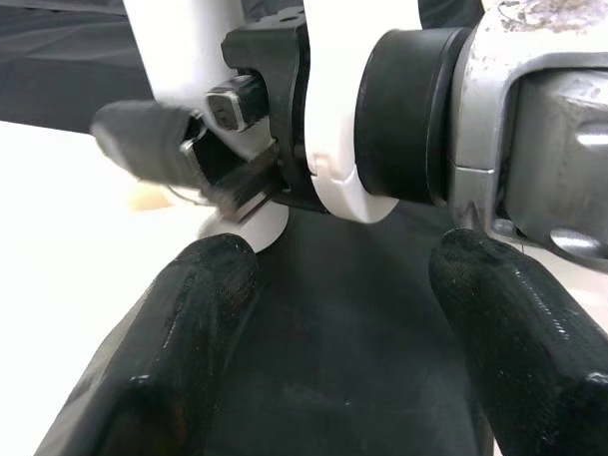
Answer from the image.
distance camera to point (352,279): 21.8 cm
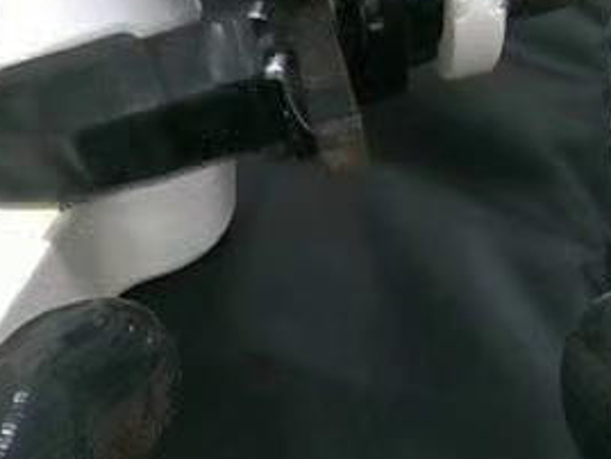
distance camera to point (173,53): 16.6 cm
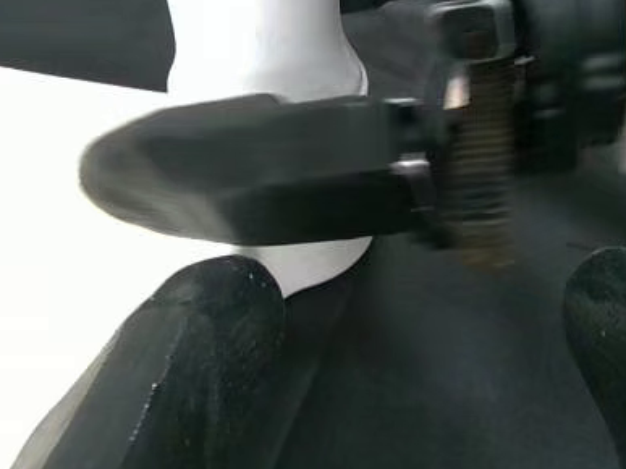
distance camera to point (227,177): 10.4 cm
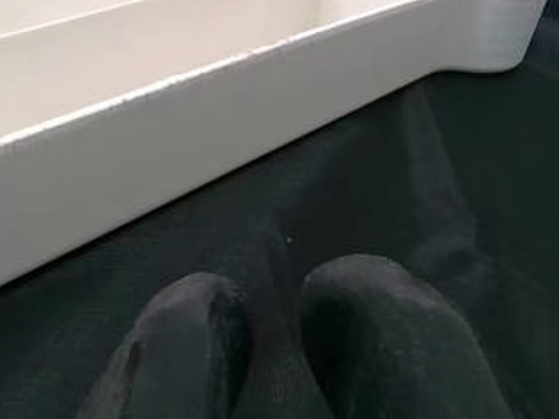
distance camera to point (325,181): 17.0 cm
